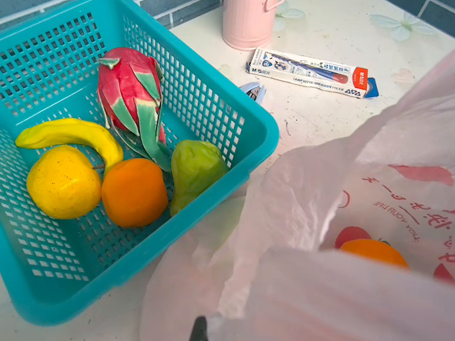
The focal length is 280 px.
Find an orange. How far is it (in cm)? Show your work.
Pixel: (133, 187)
Opposite edges: (126, 160), (141, 226)
Size in the image = sqrt((141 - 126)^2 + (226 - 160)^2) = 68 px
True size ≈ 7.1 cm
Distance = focal length * true size / size in the image = 280 * 7.1 / 68 = 29.2 cm
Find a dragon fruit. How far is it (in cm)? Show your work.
Pixel: (128, 88)
Opposite edges: (104, 114), (160, 107)
Size in the image = sqrt((160 - 104)^2 + (114 - 107)^2) = 56 px
True size ≈ 7.2 cm
Distance = focal length * true size / size in the image = 280 * 7.2 / 56 = 36.0 cm
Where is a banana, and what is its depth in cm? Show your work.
Pixel: (62, 131)
Opposite edges: (31, 127), (122, 155)
Size in the image = sqrt((122 - 31)^2 + (155 - 127)^2) = 95 px
True size ≈ 13.4 cm
Distance = focal length * true size / size in the image = 280 * 13.4 / 95 = 39.5 cm
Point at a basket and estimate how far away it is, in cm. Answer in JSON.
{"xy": [17, 81], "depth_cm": 38.7}
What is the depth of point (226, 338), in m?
0.081
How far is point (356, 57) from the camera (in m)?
0.484
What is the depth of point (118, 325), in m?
0.287
